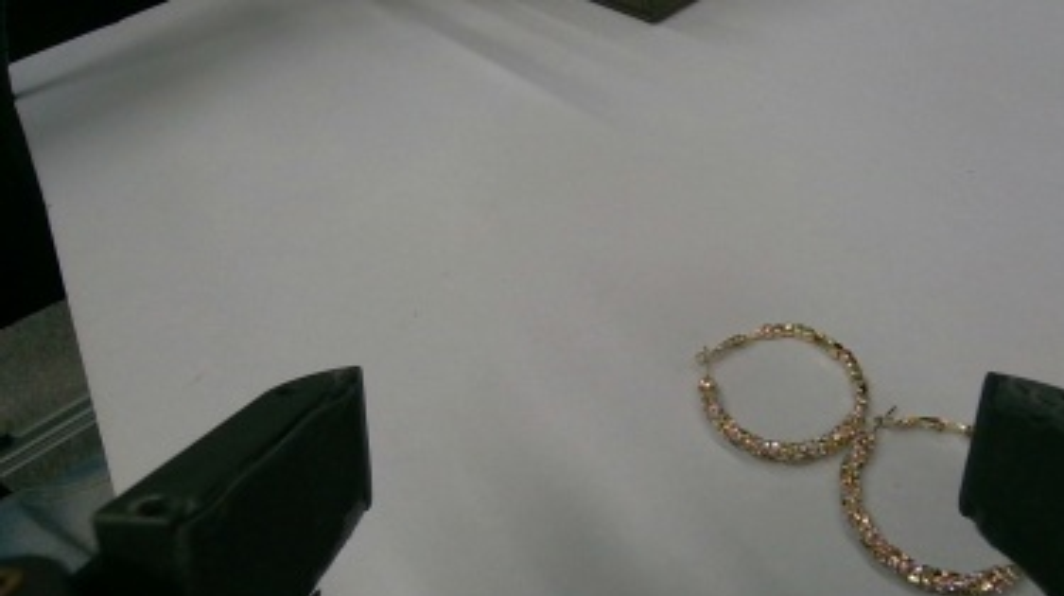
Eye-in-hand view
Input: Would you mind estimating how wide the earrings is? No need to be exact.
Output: 4 cm, roughly.
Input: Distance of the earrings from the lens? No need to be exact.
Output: Roughly 16 cm from the viewpoint.
